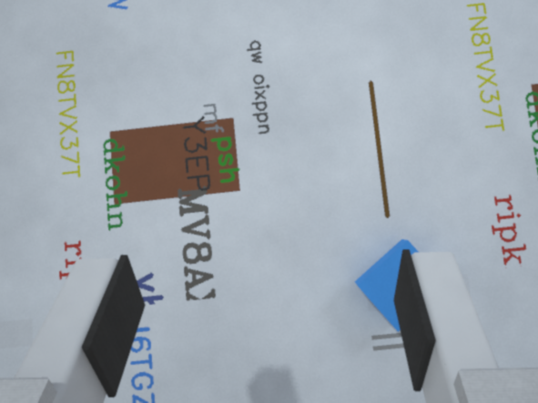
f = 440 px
| L/R offset from the gripper to the block | Right: 5.0 cm |
| jaw tips to the block forward along the gripper's axis | 4.9 cm |
| forward gap from the fingertips along the tool axis to the spot at pixel (181, 85) | 13.3 cm |
| gap fingertips the spot at pixel (513, 93) | 17.3 cm |
| L/R offset from the gripper to the spot at pixel (181, 85) | Left: 5.2 cm |
